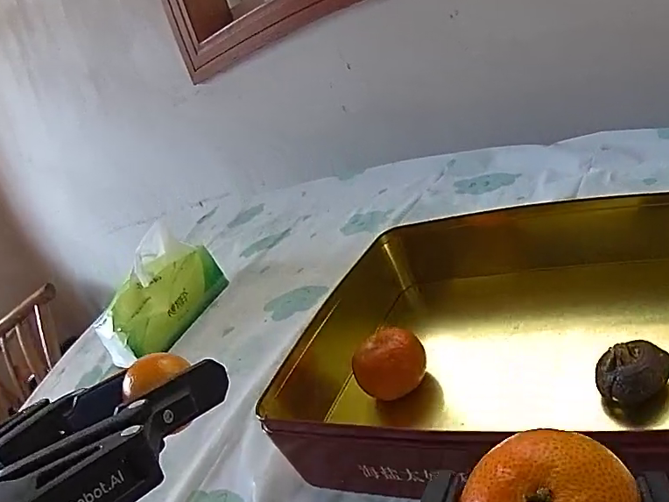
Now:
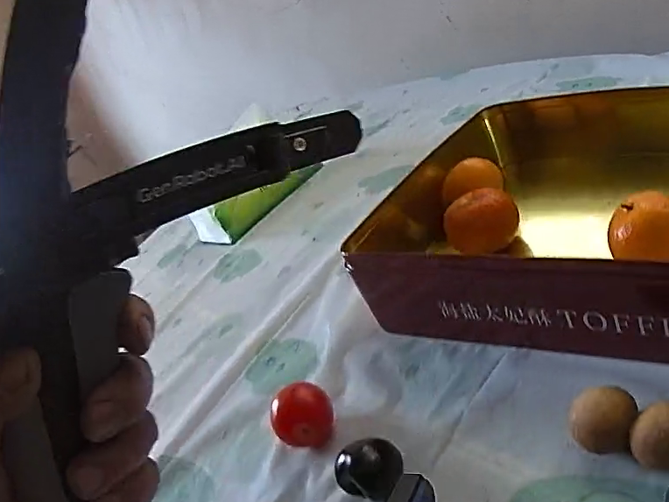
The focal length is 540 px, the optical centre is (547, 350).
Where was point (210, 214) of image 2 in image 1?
[121, 343]
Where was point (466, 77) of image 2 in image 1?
[363, 177]
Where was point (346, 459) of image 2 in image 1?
out of view
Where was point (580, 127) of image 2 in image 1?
[480, 245]
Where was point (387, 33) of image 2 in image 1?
[284, 125]
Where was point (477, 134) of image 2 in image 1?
[378, 260]
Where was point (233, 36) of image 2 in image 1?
[134, 128]
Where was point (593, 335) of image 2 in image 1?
hidden
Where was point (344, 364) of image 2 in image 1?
out of view
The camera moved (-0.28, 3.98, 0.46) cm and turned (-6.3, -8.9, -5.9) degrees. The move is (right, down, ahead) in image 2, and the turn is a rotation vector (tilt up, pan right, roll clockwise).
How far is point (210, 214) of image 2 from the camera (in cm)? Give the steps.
Match in image 1: (121, 343)
Lens distortion: too large to triangulate
Depth ~ 43.8 cm
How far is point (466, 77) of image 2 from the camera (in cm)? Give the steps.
Match in image 1: (363, 177)
Lens distortion: too large to triangulate
Depth ~ 60.4 cm
